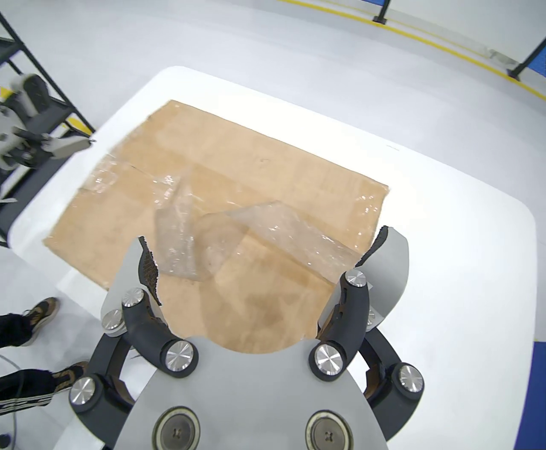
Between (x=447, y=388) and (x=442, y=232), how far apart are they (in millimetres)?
267

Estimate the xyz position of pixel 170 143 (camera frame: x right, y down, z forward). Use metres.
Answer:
(-0.109, -0.095, 0.253)

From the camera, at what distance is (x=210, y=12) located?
194.5 centimetres

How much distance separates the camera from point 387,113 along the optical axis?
1.42 metres

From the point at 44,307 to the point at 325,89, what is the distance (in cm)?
219.1

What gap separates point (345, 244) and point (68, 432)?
1368mm

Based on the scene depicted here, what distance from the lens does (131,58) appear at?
170.1cm

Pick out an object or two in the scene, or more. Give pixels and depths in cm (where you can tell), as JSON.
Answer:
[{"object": "brown cardboard box", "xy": [213, 148], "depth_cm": 25.2}, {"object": "loose clear tape strip", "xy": [294, 231]}]

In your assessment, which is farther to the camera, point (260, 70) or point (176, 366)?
point (260, 70)

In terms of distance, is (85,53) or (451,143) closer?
(451,143)

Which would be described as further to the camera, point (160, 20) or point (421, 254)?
point (160, 20)

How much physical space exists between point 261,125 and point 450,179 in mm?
443

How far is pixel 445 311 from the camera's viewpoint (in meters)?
0.33

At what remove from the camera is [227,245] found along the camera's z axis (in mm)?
210

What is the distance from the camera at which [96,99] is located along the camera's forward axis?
1.53m

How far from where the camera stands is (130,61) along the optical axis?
5.518 feet

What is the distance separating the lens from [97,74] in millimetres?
1634

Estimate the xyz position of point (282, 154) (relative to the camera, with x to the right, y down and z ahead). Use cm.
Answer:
(2.8, -8.0, 24.8)
